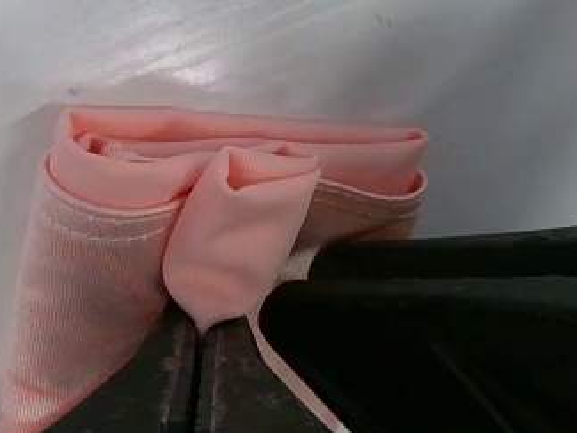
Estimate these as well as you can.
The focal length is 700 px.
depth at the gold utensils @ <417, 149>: gold utensils not found
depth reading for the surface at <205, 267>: 4.8 inches
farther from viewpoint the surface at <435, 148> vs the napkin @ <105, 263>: the surface at <435, 148>
